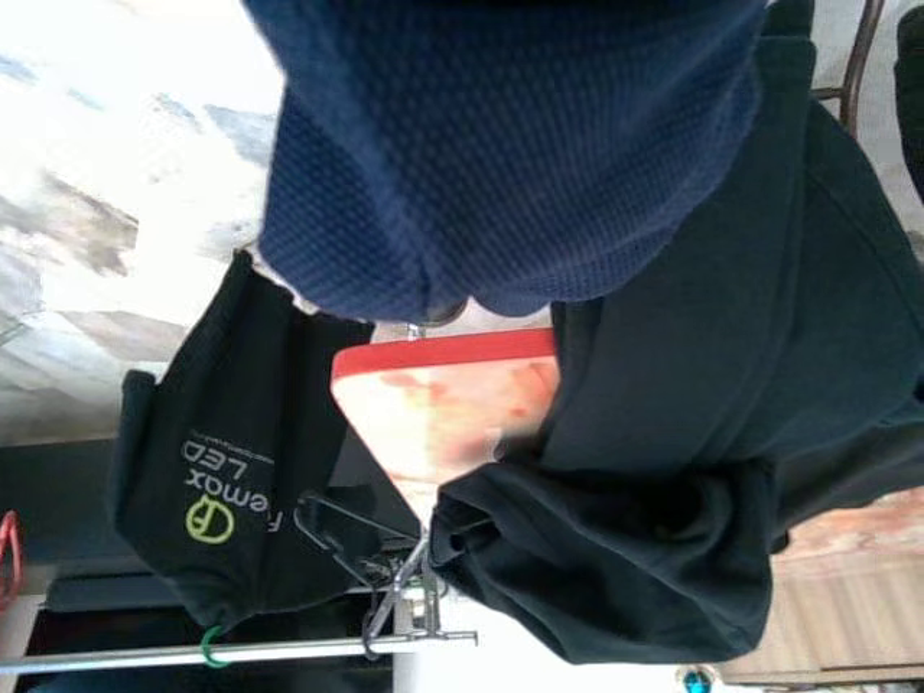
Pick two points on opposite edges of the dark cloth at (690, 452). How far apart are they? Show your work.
Physical size ≈ 26.4 cm
Endpoints: (544, 641), (885, 202)
Size in pixels = √((885 - 544)² + (641 - 202)²) = 556 px
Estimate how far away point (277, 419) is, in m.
0.989
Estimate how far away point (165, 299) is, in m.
1.469
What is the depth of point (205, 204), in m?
1.190
